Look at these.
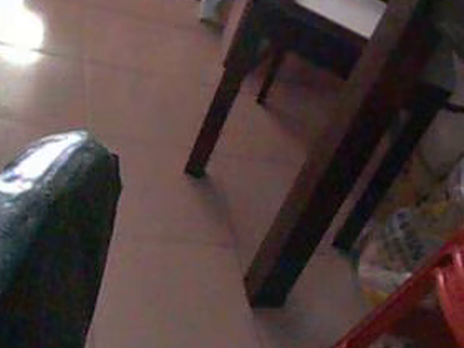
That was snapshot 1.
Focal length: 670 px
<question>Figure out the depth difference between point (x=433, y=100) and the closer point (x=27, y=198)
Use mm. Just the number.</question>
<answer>1051</answer>
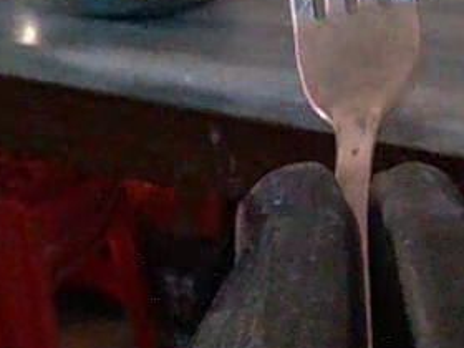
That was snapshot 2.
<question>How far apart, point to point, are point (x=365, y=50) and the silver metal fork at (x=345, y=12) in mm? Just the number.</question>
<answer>10</answer>
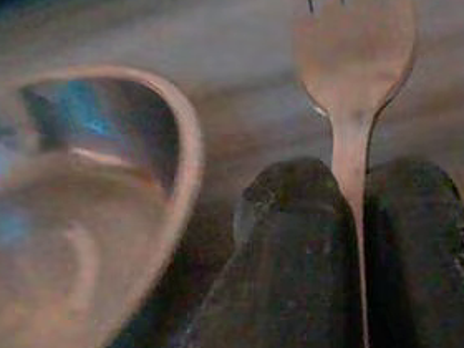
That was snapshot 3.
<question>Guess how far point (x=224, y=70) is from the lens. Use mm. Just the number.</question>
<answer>239</answer>
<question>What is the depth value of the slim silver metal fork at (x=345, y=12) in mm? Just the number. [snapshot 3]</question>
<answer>128</answer>
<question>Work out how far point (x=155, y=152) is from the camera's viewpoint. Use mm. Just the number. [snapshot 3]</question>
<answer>188</answer>
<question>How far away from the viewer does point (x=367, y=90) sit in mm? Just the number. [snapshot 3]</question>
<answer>119</answer>
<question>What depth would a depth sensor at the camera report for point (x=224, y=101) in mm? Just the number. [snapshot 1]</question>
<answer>1258</answer>
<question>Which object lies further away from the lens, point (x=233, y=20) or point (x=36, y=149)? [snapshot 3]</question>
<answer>point (x=233, y=20)</answer>
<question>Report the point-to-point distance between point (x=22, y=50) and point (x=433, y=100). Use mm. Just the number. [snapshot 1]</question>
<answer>886</answer>
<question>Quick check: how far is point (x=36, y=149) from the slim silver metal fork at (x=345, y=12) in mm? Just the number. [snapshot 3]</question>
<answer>119</answer>
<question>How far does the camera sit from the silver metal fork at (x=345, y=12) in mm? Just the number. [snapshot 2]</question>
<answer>122</answer>
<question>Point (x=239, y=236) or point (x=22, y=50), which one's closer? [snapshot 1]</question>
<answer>point (x=239, y=236)</answer>
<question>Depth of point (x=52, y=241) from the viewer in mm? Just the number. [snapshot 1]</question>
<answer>76</answer>
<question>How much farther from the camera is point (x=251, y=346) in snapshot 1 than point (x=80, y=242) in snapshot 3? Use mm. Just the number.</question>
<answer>913</answer>
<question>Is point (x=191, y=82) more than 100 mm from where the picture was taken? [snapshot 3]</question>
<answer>Yep.</answer>
